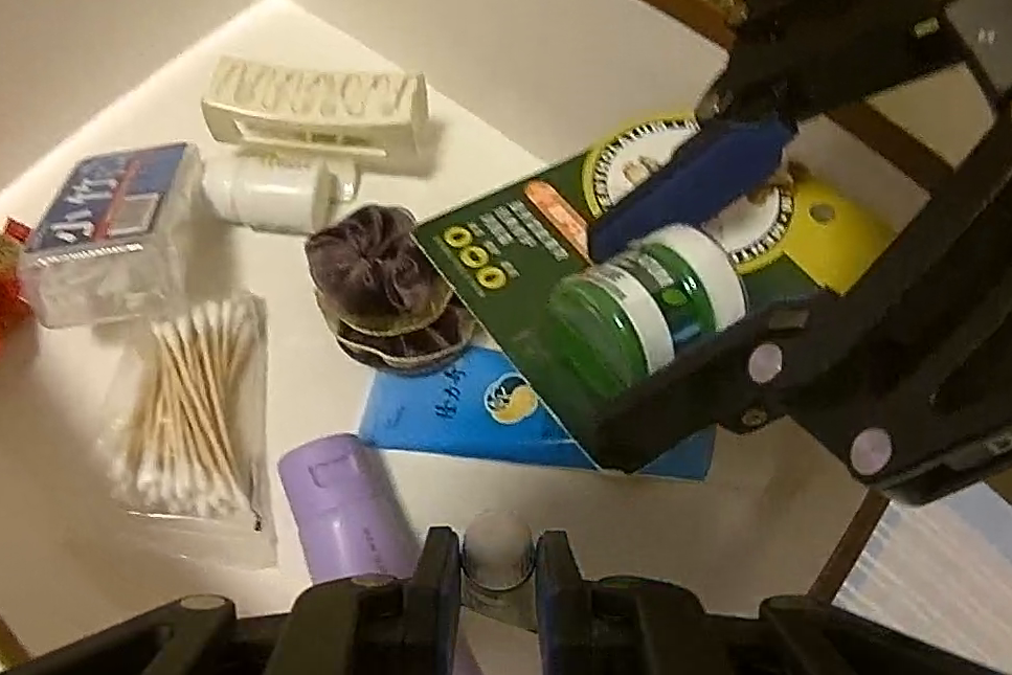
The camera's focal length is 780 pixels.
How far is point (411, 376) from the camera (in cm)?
26.1
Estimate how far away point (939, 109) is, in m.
0.626
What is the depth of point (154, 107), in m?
0.316
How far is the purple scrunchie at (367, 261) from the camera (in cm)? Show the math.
True size ≈ 5.9 cm
Opposite edges: (343, 219), (427, 370)
Apparent size = √((427 − 343)² + (370 − 219)²) = 173 px
Distance = focal length × true size / apparent size = 780 × 5.9 / 173 = 26.6 cm
